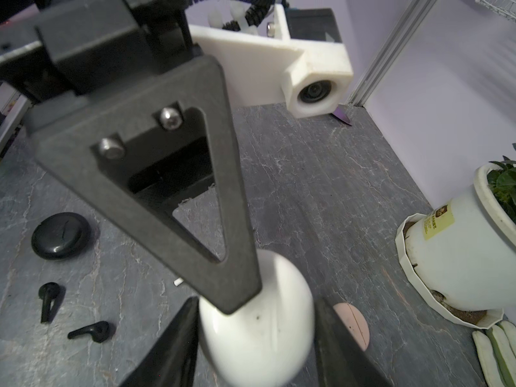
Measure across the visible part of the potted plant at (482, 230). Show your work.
Real size ≈ 18.0 cm
Opposite edges: (482, 166), (482, 310)
Apparent size = 310 - 166 = 144 px
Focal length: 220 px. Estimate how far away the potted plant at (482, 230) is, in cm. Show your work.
Depth = focal length × real size / apparent size = 220 × 18.0 / 144 = 27.5 cm
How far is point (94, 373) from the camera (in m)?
0.190
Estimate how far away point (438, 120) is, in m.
0.464
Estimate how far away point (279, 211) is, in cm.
33.9
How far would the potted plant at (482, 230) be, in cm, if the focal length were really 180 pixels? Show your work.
Depth = focal length × real size / apparent size = 180 × 18.0 / 144 = 22.5 cm
